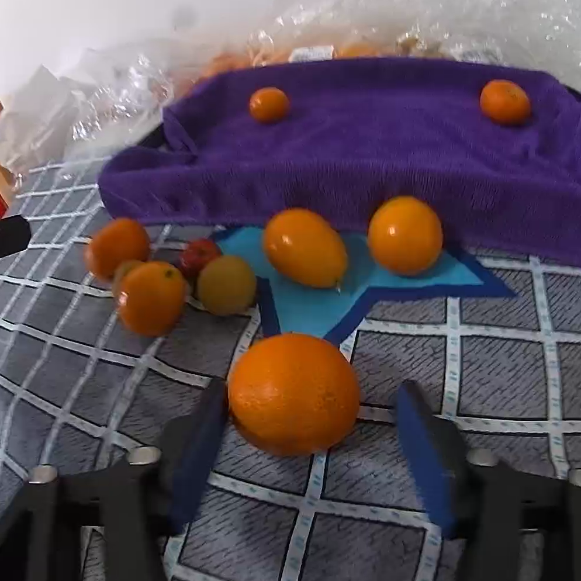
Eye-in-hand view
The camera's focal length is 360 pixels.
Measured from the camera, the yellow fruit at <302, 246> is 5.9 inches away.
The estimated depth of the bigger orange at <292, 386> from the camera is 3.8 inches.
